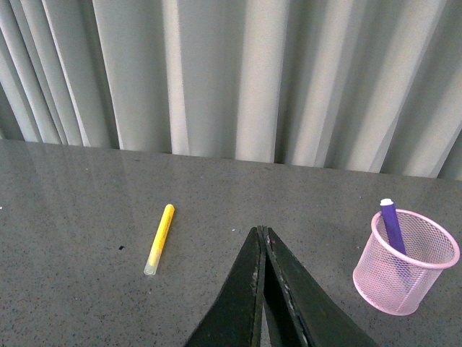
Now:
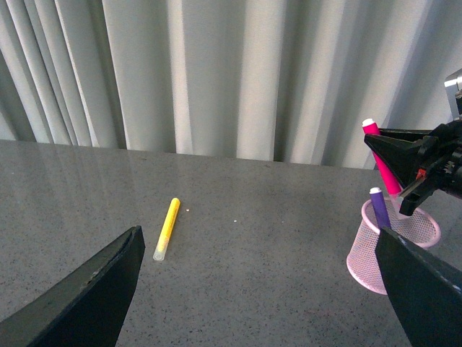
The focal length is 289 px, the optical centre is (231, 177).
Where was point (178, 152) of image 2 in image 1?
[174, 152]
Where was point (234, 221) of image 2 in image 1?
[232, 230]
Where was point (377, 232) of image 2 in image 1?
[388, 249]
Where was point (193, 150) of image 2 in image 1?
[190, 151]
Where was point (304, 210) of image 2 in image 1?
[306, 217]
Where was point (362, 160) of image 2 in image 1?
[368, 163]
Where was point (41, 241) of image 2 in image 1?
[23, 252]
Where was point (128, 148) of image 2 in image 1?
[121, 148]
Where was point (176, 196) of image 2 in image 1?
[170, 201]
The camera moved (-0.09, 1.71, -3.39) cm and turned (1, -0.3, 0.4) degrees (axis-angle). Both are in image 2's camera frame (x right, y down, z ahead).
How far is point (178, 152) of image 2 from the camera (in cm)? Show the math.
Same point in image 1: (174, 152)
Lens distortion: small
With the camera's turn undone = (174, 152) rotated by (-1, 0.3, -0.4) degrees = (175, 157)
Disparity in y = 157 - 152 = 5 px, too small to triangulate
Estimated depth ~ 69.6 cm
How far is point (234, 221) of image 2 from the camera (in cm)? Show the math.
Same point in image 1: (232, 230)
Lens distortion: small
With the camera's turn undone = (232, 230) rotated by (-1, 0.3, -0.4) degrees = (234, 235)
Disparity in y = 235 - 221 = 14 px
Pixels from centre = 235 - 177 = 58 px
Depth = (focal length * move down - pixels from centre * move ahead) / disparity = (289 * 1.71 - 58 * (-3.39)) / 14 = (494.19 - (-196.62)) / 14 = 690.81 / 14 = 49.3 cm
